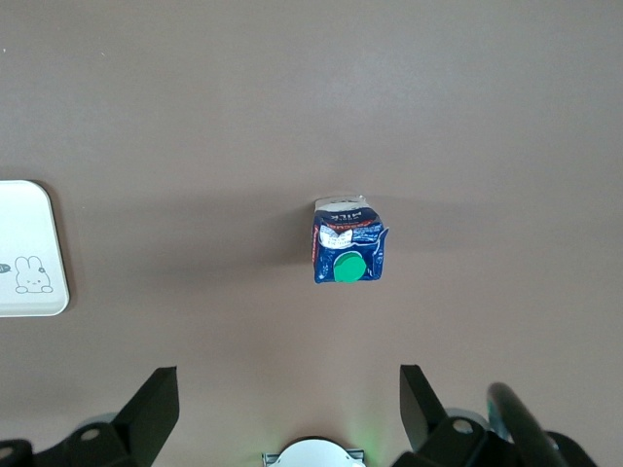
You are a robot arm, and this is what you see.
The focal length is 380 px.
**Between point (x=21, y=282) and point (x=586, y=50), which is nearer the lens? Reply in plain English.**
Pretty sure it's point (x=586, y=50).

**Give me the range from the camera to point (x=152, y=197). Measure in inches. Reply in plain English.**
Point (x=152, y=197) sits about 22.5in away.

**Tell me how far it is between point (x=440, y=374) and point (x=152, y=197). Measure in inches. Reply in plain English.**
roughly 21.9in

